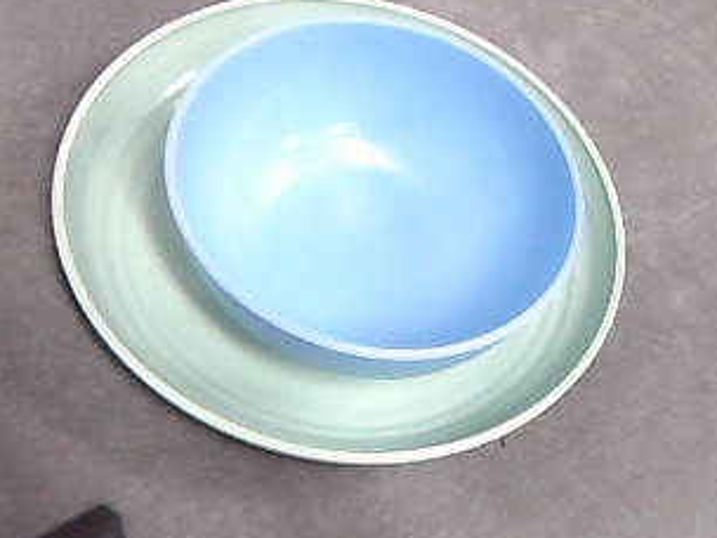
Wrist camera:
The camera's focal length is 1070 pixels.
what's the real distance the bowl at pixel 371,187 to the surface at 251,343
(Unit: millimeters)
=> Close to 78 millimeters.
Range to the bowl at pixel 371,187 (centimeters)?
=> The depth is 41.4 centimeters.
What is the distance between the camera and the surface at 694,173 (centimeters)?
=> 45.4 centimeters.
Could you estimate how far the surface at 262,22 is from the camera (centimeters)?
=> It's about 43.1 centimeters away.
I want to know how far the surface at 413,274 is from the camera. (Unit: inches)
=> Estimated at 15.7 inches.
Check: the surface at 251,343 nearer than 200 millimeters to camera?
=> Nope.
